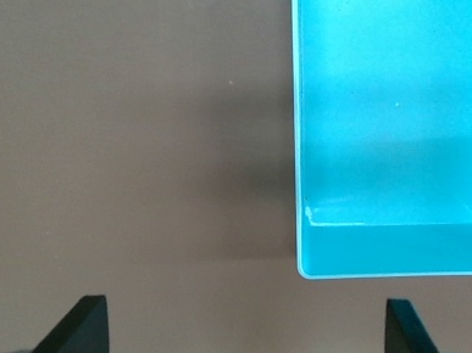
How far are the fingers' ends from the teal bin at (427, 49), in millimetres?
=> 430 mm.
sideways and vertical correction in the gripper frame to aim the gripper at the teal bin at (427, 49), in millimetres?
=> Right by 176 mm; up by 118 mm.
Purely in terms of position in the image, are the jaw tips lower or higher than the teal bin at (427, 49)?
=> Lower.
